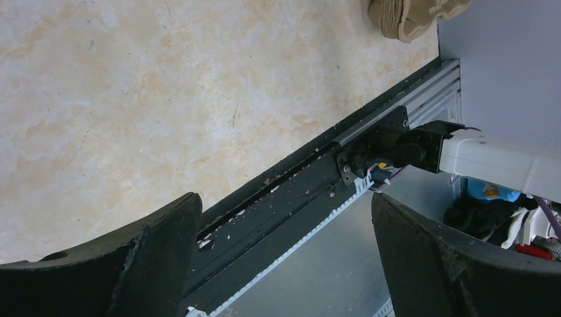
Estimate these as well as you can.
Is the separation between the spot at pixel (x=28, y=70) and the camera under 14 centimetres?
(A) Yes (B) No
B

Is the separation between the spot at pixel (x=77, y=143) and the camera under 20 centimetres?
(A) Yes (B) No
B

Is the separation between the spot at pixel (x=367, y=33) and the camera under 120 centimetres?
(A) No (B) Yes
B

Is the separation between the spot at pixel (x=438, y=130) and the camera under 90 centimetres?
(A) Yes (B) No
A

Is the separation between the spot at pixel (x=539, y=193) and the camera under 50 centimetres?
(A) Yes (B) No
A

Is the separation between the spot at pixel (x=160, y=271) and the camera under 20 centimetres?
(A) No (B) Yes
B

